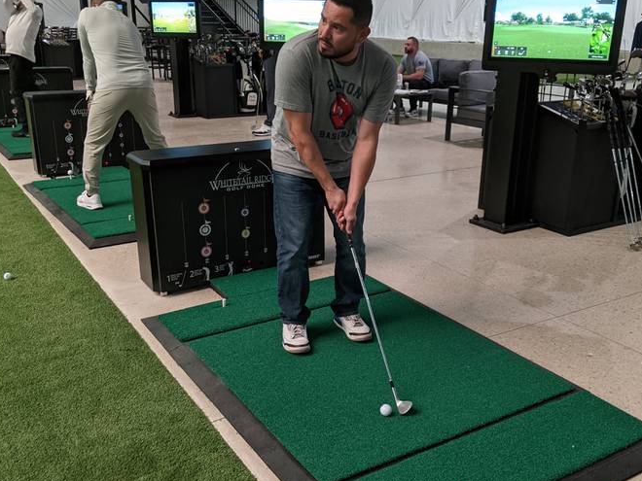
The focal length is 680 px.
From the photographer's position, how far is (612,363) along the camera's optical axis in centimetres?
297

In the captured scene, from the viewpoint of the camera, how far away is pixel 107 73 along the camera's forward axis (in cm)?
475

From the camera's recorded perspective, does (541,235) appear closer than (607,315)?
No

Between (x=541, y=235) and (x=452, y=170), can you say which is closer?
(x=541, y=235)

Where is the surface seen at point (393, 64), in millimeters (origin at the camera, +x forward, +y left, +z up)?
(2736, -289, 700)

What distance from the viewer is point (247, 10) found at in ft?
74.9

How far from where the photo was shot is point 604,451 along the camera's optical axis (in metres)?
2.32

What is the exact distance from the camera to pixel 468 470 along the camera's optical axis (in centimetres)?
221

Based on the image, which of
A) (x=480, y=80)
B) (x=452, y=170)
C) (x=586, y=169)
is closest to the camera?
(x=586, y=169)

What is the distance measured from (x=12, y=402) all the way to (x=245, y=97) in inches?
358

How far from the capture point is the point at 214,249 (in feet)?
12.5

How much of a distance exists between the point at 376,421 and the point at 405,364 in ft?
1.52

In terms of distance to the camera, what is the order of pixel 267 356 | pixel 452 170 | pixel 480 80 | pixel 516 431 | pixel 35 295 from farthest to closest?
pixel 480 80, pixel 452 170, pixel 35 295, pixel 267 356, pixel 516 431

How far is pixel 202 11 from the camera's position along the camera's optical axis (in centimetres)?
2010

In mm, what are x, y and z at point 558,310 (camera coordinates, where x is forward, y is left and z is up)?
(3528, -1234, -364)

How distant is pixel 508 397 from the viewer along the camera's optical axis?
104 inches

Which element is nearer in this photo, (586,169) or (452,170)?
(586,169)

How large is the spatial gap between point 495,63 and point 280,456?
3.33 m

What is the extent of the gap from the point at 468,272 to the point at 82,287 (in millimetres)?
2218

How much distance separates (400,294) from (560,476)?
5.30ft

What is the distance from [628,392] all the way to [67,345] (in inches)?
94.9

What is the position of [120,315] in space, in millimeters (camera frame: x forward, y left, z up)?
(3413, 1000, -374)

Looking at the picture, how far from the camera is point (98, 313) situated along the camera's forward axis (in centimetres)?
343
